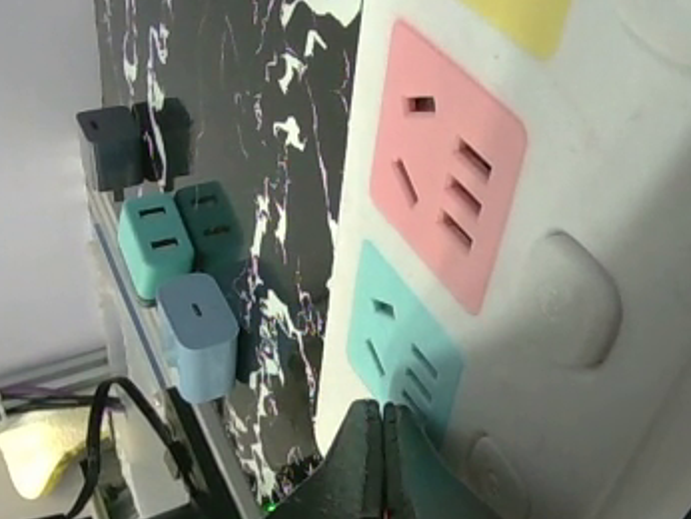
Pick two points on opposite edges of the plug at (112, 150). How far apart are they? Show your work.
True span ~ 4.3 cm
Edge pixels: (105, 107), (119, 190)
Span in the image = sqrt((119 - 105)**2 + (190 - 107)**2) = 84 px
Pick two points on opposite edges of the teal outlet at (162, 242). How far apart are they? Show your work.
True span ~ 3.3 cm
Edge pixels: (124, 256), (188, 233)
Span in the image = sqrt((188 - 124)**2 + (256 - 233)**2) = 68 px
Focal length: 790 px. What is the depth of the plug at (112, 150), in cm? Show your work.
Depth = focal length * true span / span in the image = 790 * 4.3 / 84 = 40.4 cm
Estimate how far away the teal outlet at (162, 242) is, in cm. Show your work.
Depth = focal length * true span / span in the image = 790 * 3.3 / 68 = 38.3 cm
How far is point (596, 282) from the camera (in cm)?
9.2
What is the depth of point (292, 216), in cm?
25.3
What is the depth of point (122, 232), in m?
0.379
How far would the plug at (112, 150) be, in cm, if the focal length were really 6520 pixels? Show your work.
Depth = focal length * true span / span in the image = 6520 * 4.3 / 84 = 333.8 cm
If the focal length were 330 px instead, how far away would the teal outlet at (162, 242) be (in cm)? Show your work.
Depth = focal length * true span / span in the image = 330 * 3.3 / 68 = 16.0 cm
